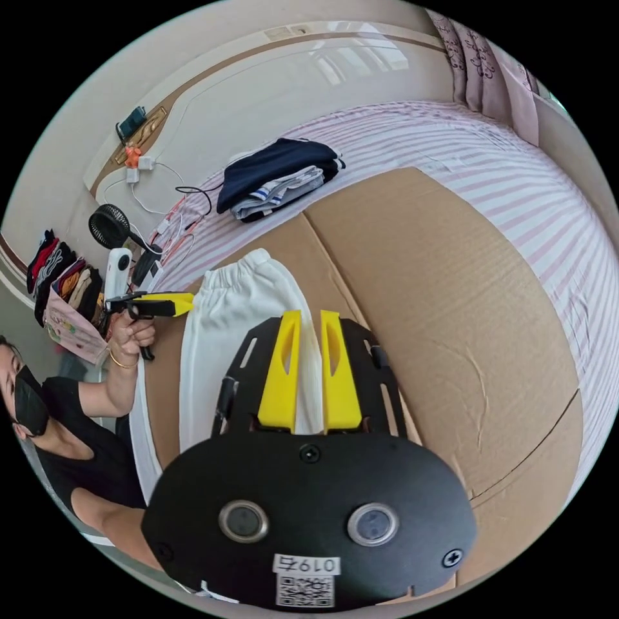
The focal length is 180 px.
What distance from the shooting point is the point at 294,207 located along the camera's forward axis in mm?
457

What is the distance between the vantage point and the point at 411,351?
226 millimetres

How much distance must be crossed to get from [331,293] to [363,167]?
0.450m

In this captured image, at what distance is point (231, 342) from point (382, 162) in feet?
2.181

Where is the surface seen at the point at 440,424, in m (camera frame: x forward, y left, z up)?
(0.179, -0.174, -0.146)

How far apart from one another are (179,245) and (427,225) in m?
0.892

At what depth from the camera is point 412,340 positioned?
0.230 meters

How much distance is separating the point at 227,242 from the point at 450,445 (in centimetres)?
69.8

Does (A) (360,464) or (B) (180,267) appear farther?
(B) (180,267)

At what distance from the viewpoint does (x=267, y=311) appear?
0.334 m

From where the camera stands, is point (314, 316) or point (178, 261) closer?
point (314, 316)

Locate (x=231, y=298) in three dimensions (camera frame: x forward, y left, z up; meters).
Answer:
(0.367, 0.167, 0.034)

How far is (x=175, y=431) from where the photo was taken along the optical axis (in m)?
0.342

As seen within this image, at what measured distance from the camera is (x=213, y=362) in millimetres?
358

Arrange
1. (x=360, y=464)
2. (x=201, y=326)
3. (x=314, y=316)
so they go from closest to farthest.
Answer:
(x=360, y=464) < (x=314, y=316) < (x=201, y=326)

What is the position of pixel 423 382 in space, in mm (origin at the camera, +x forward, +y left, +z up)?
(206, -152, -90)

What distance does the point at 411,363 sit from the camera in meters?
0.220

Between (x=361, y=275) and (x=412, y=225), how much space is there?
15.6 cm

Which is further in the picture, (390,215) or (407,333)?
(390,215)

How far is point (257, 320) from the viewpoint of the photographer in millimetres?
335

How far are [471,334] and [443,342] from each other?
0.047 metres

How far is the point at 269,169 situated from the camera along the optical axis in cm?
42.5

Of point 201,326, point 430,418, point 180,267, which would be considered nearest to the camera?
point 430,418
